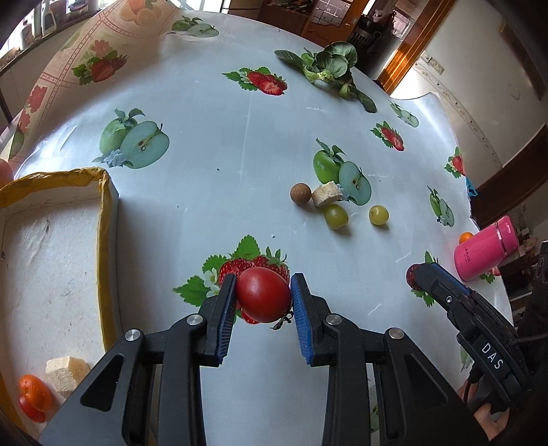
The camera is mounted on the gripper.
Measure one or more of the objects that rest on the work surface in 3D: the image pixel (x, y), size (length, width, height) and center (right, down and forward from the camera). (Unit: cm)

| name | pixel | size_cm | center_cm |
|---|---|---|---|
| brown round ball | [300, 193] | [1.8, 1.8, 1.8] | [2.6, -2.7, 20.8] |
| green grape | [335, 216] | [2.6, 1.9, 1.7] | [6.2, -0.6, 21.3] |

